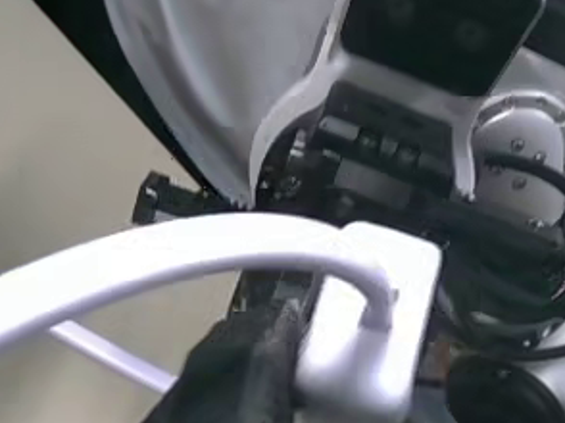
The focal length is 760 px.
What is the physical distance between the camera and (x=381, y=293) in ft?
0.294

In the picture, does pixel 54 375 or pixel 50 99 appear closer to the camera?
pixel 54 375

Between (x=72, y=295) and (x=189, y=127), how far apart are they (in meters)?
0.719

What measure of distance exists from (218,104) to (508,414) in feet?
1.623

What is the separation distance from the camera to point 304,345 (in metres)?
0.094

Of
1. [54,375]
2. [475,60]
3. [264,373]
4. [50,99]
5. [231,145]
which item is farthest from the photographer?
[231,145]

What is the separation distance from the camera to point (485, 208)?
0.639 feet

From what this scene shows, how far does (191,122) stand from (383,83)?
0.593 meters

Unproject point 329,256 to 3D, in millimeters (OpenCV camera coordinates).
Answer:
(5, 5, 82)

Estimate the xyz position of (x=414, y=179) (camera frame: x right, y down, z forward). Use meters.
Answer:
(0.033, -0.008, 0.187)

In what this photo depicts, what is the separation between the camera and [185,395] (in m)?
0.077

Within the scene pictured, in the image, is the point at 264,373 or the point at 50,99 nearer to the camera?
the point at 264,373

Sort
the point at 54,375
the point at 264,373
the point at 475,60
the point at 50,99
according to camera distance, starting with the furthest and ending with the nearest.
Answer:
the point at 50,99 → the point at 54,375 → the point at 475,60 → the point at 264,373

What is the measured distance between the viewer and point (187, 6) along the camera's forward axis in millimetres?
744

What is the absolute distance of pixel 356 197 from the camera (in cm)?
18.8

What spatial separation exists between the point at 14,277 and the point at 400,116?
5.52 inches

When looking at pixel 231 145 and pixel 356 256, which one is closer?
pixel 356 256

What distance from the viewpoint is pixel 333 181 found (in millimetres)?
188

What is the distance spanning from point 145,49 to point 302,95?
591 millimetres

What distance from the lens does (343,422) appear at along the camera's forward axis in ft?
0.307

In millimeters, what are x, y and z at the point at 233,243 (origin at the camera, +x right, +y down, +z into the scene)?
(-5, 3, 75)

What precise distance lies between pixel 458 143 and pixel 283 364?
0.440 feet

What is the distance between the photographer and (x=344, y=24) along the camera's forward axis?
188mm
